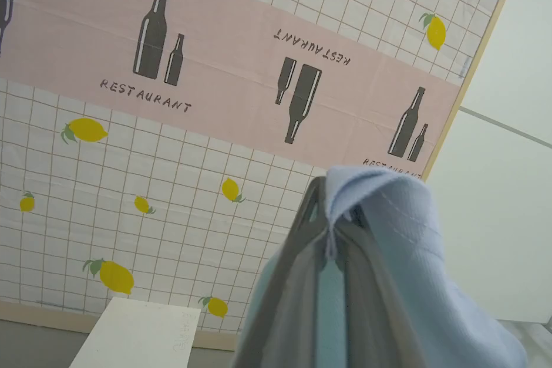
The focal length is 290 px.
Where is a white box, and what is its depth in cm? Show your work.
Position in the image: (133, 345)
Endpoints: (85, 341), (189, 356)
Span in pixels = √((189 − 85)² + (356 − 341)²) = 105 px
Real span ≈ 22.2 cm
Distance = focal length × real span ÷ span in pixels = 290 × 22.2 ÷ 105 = 61.3 cm
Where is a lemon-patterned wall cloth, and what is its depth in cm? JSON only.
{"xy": [121, 170], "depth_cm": 61.7}
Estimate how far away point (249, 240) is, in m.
0.734
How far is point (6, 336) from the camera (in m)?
0.646
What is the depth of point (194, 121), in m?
0.619
